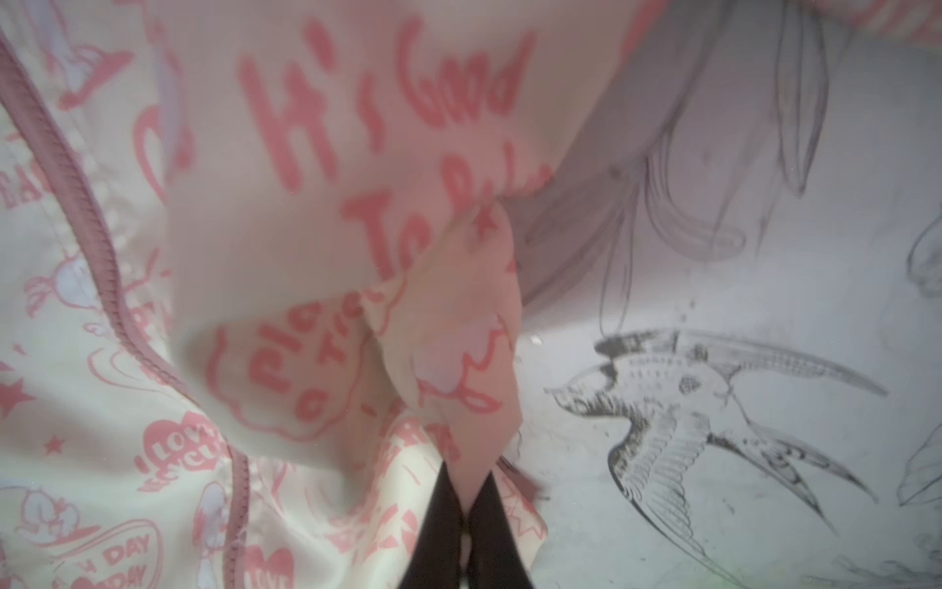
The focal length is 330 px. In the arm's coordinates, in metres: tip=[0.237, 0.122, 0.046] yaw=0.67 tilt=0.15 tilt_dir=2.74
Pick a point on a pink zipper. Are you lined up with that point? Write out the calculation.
Pink zipper: pixel (103, 266)
Where the gripper would land: (472, 389)
Error right in the picture ~ -0.129 m
Error up in the picture ~ 0.048 m
Picture right, in the arm's axes = (cos(yaw), sin(yaw)) = (cos(0.67), sin(0.67)) = (0.784, 0.621)
Picture up, in the arm's axes = (-sin(yaw), cos(yaw)) = (-0.621, 0.784)
Move = error right * picture right + error up * picture up = -0.129 * (0.784, 0.621) + 0.048 * (-0.621, 0.784) = (-0.131, -0.042) m
Goal = tip + move = (0.237, 0.122) + (-0.131, -0.042) = (0.106, 0.080) m
Distance to move = sqrt((-0.131)**2 + (-0.042)**2) = 0.138 m
Lined up (within 0.02 m)? 0.138 >= 0.02, so no
